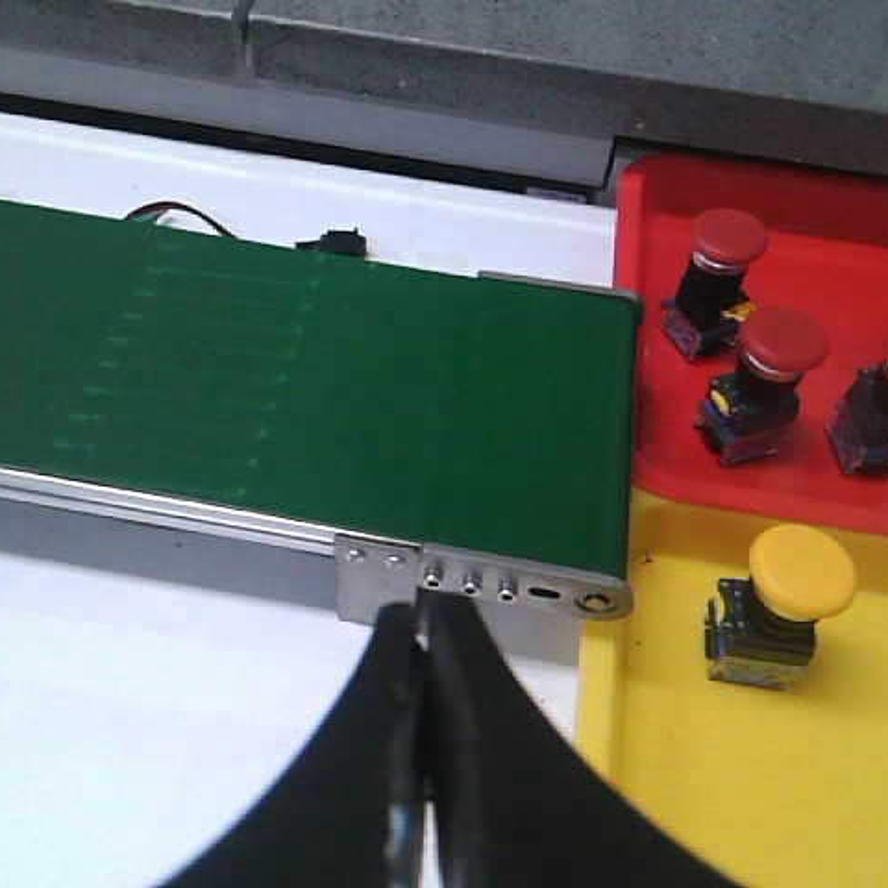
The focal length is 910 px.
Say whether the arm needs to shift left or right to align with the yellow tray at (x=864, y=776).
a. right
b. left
a.
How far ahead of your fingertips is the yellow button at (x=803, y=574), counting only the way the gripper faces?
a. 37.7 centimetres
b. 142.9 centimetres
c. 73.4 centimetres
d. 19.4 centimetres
d.
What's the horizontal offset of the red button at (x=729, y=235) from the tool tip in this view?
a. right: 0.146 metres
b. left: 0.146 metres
a.
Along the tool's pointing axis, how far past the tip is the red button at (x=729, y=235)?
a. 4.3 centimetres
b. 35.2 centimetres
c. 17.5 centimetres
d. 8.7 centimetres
b.
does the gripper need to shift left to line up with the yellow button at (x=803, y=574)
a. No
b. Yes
a.
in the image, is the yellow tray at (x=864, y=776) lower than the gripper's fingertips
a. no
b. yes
b.
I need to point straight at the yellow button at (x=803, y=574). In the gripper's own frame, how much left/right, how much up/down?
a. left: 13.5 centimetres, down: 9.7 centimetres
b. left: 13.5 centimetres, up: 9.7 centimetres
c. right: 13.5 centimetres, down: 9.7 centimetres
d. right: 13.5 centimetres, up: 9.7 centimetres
c.
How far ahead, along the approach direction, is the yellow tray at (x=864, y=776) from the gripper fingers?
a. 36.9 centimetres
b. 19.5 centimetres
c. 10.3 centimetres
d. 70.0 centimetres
b.
